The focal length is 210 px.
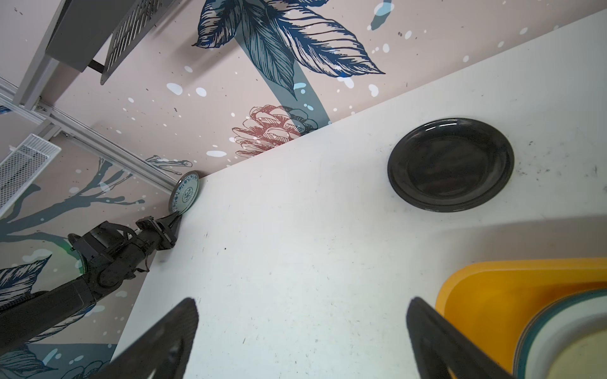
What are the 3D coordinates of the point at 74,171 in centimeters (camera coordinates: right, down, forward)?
(-63.7, -3.8, 59.2)

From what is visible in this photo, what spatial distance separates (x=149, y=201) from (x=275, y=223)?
1.823ft

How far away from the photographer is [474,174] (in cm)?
28.8

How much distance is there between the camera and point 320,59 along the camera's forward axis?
422mm

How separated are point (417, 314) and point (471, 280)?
15.3cm

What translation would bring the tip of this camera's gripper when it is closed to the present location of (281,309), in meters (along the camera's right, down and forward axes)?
(-0.033, 0.139, 0.253)

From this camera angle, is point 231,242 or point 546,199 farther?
point 231,242

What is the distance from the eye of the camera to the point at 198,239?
0.567 m

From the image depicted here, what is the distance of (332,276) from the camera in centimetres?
33.1

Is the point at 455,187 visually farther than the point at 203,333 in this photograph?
No

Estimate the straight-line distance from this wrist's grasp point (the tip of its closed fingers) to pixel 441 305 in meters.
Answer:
0.163

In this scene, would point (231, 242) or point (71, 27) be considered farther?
point (231, 242)

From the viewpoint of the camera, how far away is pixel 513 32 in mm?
353

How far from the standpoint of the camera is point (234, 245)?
0.482 metres

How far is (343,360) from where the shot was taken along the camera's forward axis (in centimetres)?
27.0

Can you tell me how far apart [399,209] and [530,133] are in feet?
0.619

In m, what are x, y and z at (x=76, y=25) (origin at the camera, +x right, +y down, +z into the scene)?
(-0.257, -0.172, 0.242)

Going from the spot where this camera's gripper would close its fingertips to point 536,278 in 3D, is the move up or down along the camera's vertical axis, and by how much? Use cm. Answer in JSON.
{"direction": "down", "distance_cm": 2.2}

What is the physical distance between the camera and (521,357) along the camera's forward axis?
165 mm

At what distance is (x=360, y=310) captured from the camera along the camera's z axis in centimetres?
28.7

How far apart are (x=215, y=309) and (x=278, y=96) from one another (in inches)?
17.53

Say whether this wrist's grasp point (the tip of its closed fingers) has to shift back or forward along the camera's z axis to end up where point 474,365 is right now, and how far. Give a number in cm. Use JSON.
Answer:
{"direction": "back", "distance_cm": 3.4}

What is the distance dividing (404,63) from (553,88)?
213mm

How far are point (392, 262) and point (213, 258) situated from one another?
0.394 metres

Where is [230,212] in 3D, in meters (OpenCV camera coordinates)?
(-0.187, 0.063, 0.552)

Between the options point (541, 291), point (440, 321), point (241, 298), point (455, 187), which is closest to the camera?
point (440, 321)

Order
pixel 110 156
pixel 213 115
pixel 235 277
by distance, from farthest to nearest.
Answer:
pixel 110 156 > pixel 213 115 > pixel 235 277
